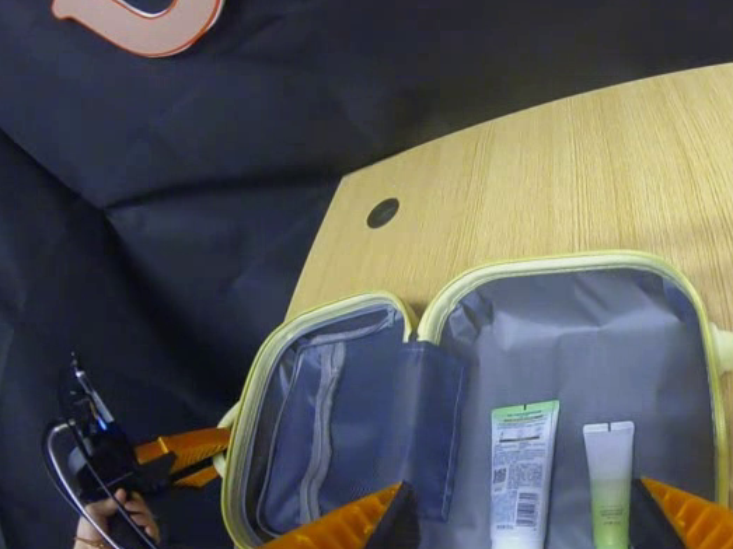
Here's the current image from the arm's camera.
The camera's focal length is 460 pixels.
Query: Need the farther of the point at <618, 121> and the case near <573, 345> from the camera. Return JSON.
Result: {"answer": "point at <618, 121>"}
